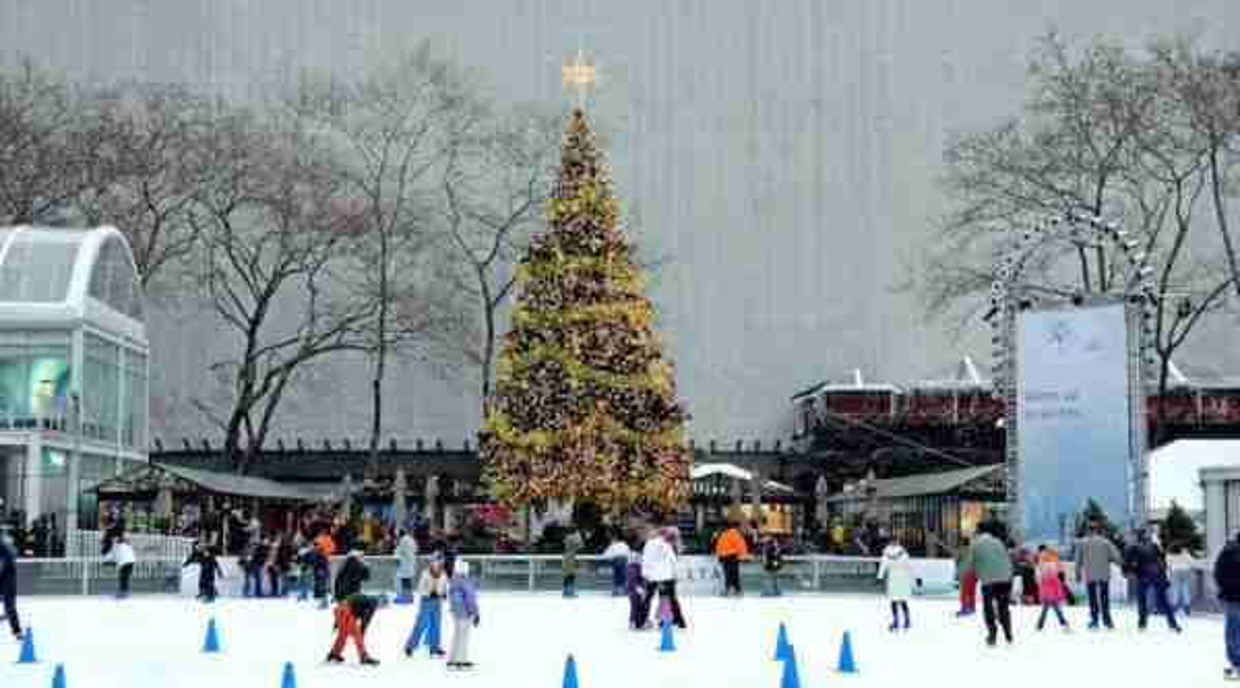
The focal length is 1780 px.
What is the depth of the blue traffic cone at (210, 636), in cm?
1912.5
